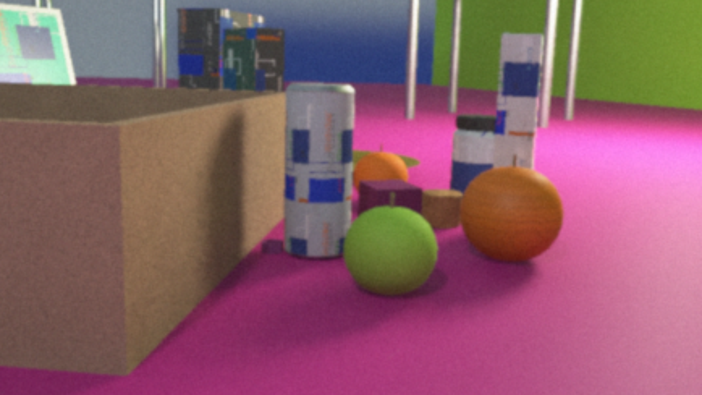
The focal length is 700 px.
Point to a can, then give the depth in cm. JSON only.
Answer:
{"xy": [317, 169], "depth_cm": 52.2}

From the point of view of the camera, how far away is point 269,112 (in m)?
0.60

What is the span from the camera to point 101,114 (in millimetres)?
721

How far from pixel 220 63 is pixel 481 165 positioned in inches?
14.95

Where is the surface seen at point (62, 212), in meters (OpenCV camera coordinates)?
(-0.134, 0.007, 0.325)

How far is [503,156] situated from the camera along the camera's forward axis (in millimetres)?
629

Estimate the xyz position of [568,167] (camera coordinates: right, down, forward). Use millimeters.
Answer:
(344, -48, 1098)

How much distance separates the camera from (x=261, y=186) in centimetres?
58.7

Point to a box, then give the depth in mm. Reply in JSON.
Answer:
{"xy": [518, 99], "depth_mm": 616}

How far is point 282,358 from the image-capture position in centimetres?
36.1

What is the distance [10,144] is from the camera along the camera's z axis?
0.32m

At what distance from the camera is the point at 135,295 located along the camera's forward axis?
0.34 m

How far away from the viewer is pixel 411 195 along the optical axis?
59.1 cm

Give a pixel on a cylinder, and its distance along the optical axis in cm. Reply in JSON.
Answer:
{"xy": [442, 208], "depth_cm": 65.3}
